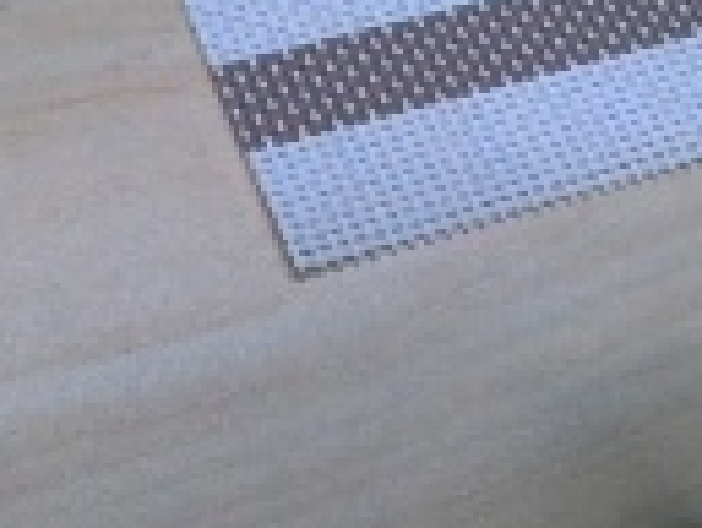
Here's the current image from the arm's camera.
How far from the camera would you say the point at x=579, y=193 is? Reply in plain English.

About 124 mm.

Please tell me the depth of the point at x=574, y=269 as seen from the camera. Reply in plain English.

120 mm.

camera to the point at x=394, y=62 distance pls
Reply in plain English.

Roughly 129 mm.

In this picture, how far from the camera is the point at x=639, y=345? Reply in plain English.

Close to 117 mm.

How far back from the lens is the point at x=122, y=247? Reply in plain English.

The camera is 114 mm from the point at x=122, y=247.

